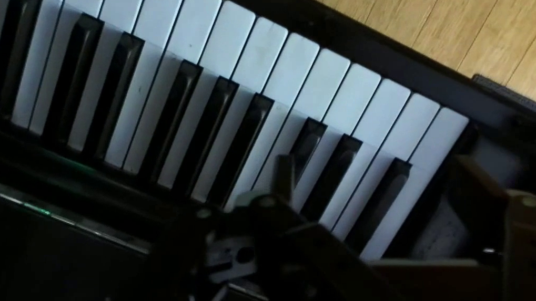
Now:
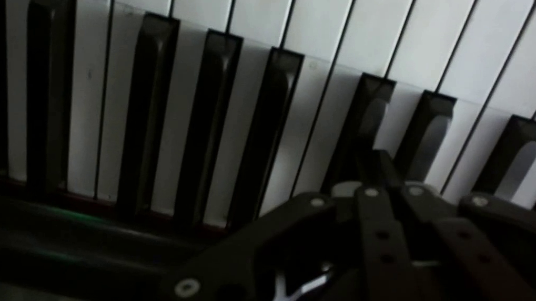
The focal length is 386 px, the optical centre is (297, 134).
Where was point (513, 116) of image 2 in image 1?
[395, 158]
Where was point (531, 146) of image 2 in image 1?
[401, 178]
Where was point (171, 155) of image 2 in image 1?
[179, 149]
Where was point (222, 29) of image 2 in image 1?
[227, 77]
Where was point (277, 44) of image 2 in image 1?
[259, 92]
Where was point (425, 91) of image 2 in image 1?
[344, 134]
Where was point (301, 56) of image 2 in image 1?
[272, 101]
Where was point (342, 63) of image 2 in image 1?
[296, 109]
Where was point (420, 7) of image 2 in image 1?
[345, 85]
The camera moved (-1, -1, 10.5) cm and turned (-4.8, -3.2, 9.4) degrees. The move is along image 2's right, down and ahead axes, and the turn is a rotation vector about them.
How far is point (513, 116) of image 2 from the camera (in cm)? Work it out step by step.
In image 1: (395, 158)
Lens distortion: small
Without the rotation = (395, 158) rotated by (4.8, 3.2, -9.4) degrees = (418, 108)
Disparity in x = 418 − 513 = -95 px
Pixels from centre = 418 − 297 = 121 px
Depth = (focal length × move right − pixels from centre × move ahead) ÷ disparity = (386 × (-1) − 121 × 10.5) ÷ (-95) = (-386 − 1270.5) ÷ (-95) = -1656.5 ÷ (-95) = 17.4 cm
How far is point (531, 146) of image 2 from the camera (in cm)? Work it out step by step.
In image 1: (401, 178)
Lens distortion: small
Without the rotation = (401, 178) rotated by (4.8, 3.2, -9.4) degrees = (427, 127)
Disparity in x = 427 − 531 = -104 px
Pixels from centre = 427 − 297 = 130 px
Depth = (focal length × move right − pixels from centre × move ahead) ÷ disparity = (386 × (-1) − 130 × 10.5) ÷ (-104) = (-386 − 1365) ÷ (-104) = -1751 ÷ (-104) = 16.8 cm
